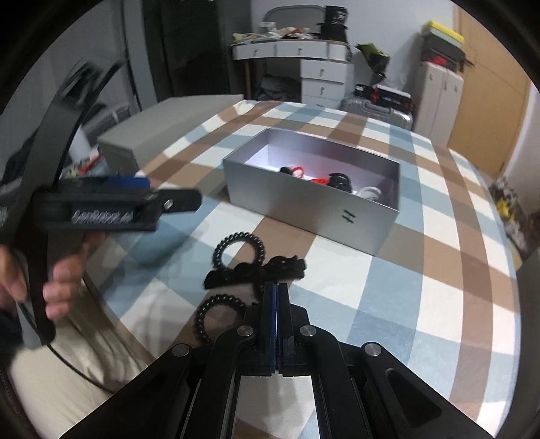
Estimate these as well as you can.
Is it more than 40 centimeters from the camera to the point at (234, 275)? Nope.
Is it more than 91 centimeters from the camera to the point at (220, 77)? Yep.
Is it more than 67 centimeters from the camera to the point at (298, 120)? Nope.
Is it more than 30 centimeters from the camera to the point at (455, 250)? Nope.
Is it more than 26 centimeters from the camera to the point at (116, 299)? Nope.
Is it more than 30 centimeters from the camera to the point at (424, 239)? Nope.
